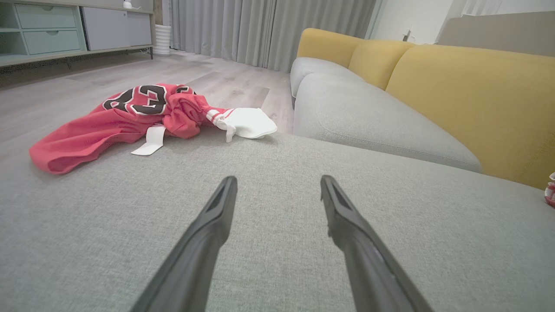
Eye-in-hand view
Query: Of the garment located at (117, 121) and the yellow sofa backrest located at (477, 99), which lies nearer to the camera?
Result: The garment.
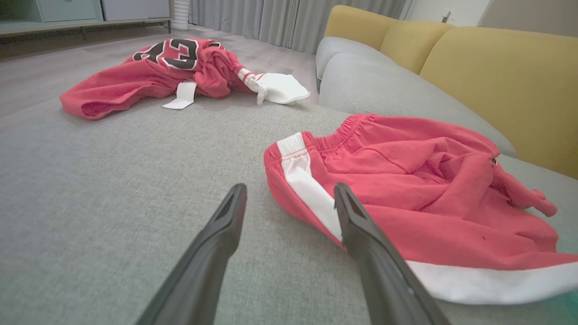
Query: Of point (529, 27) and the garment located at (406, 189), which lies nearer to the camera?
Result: The garment located at (406, 189).
